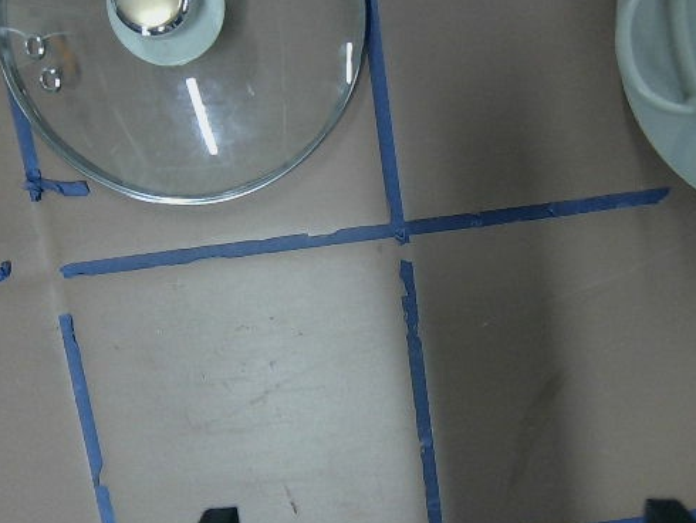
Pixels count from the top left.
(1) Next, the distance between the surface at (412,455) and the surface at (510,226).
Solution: around 18.0cm
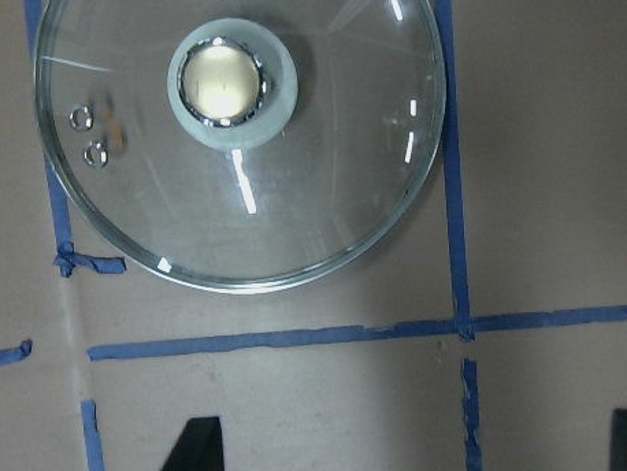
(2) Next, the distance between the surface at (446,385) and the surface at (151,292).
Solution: around 19.4cm
